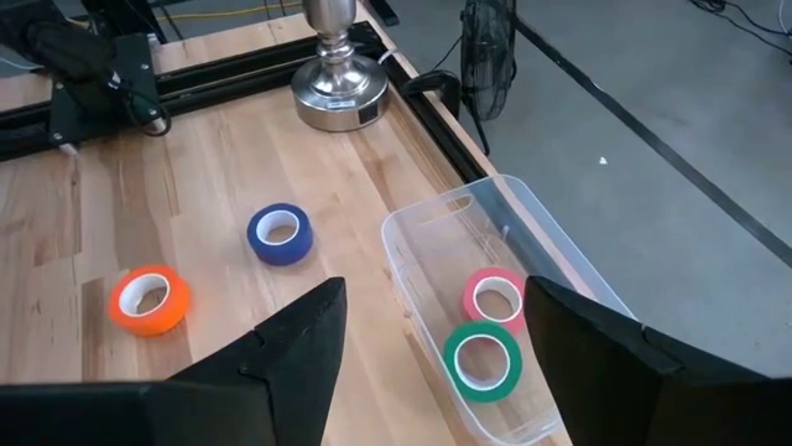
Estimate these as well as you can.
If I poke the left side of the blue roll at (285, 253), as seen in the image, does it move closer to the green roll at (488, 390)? yes
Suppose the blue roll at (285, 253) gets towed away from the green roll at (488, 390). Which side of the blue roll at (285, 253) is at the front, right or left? left
